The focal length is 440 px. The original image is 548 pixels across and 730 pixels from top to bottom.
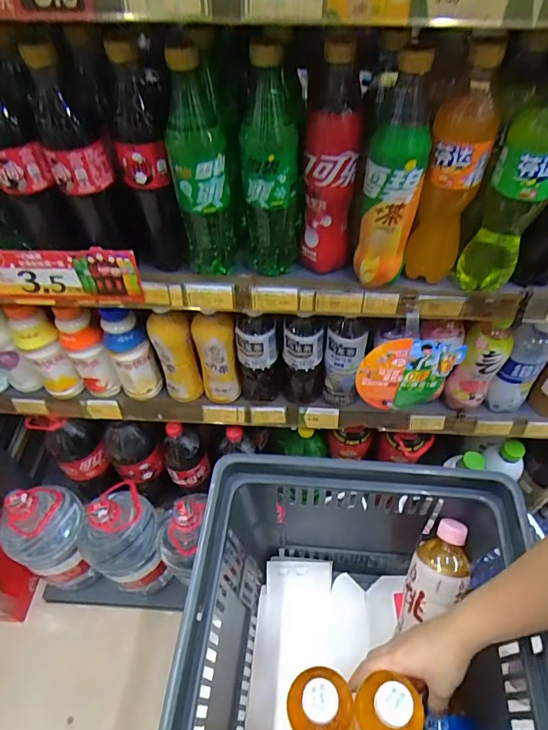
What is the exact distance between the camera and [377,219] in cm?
48.5

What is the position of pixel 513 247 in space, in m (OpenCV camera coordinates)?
(0.276, -0.135, 0.508)

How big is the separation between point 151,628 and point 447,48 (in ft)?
3.993

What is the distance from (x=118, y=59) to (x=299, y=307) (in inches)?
12.20

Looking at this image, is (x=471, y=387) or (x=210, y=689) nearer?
(x=210, y=689)

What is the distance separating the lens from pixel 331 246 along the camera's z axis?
0.553 metres

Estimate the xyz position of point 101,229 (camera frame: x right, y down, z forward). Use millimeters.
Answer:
(-201, -158, 531)

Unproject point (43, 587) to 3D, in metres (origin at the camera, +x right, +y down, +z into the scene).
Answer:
(-0.553, 0.537, 1.072)

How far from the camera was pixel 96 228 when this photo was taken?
0.527m

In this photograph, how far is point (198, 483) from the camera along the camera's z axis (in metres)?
0.940

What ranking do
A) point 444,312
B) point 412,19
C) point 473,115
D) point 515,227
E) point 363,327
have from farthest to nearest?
point 363,327 → point 444,312 → point 515,227 → point 473,115 → point 412,19

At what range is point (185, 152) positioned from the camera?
1.468 feet

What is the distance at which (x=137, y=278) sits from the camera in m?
0.562

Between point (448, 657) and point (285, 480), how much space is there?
22.3 centimetres

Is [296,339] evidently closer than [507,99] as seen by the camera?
No

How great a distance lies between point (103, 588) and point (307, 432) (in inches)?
25.30

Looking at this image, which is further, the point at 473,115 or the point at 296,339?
the point at 296,339

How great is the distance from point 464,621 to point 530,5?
0.505 m

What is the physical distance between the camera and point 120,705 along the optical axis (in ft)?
3.137

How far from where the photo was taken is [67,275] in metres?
0.563

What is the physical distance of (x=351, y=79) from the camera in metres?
0.436

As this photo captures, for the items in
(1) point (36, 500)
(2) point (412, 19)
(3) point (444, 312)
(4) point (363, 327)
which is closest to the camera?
(2) point (412, 19)

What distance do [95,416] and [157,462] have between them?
0.176 meters
